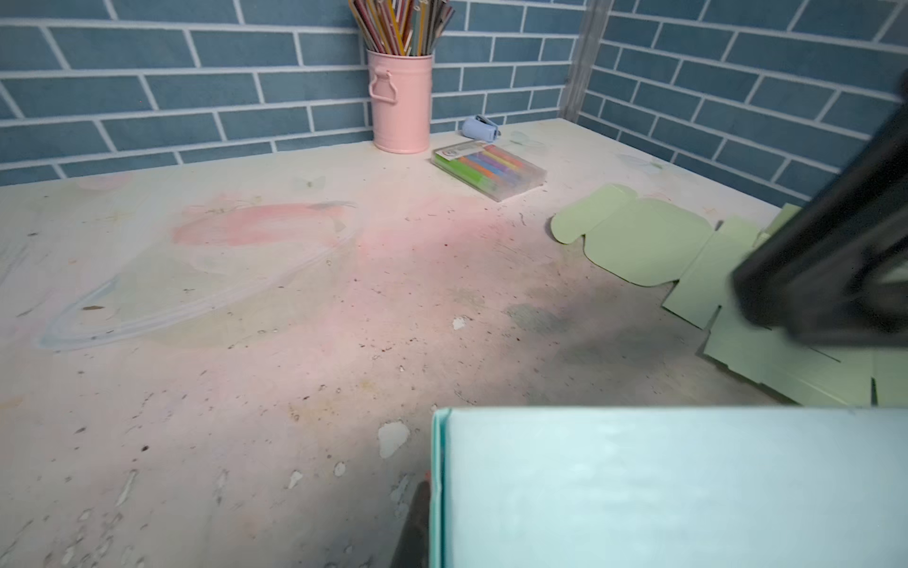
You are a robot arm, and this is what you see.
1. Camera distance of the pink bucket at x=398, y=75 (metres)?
0.439
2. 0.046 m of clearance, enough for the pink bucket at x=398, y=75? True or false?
False.
